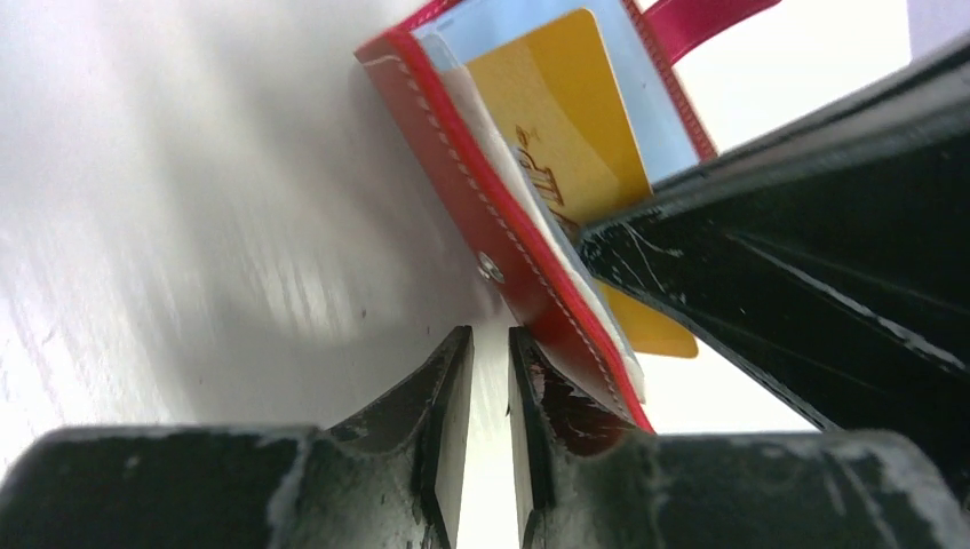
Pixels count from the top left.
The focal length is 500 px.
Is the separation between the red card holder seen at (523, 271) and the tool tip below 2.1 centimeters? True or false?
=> False.
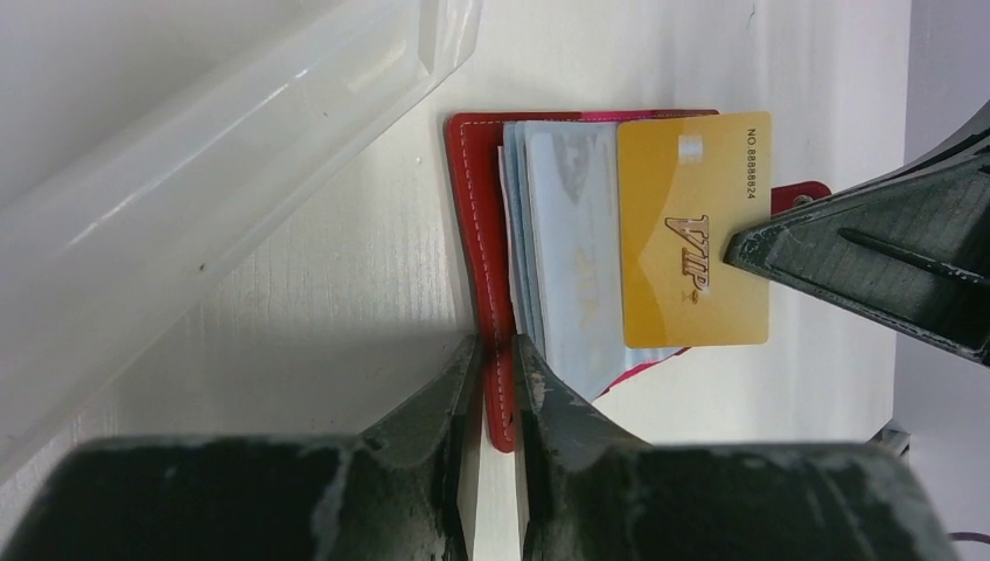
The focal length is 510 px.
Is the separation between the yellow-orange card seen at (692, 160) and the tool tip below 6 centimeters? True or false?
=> False.
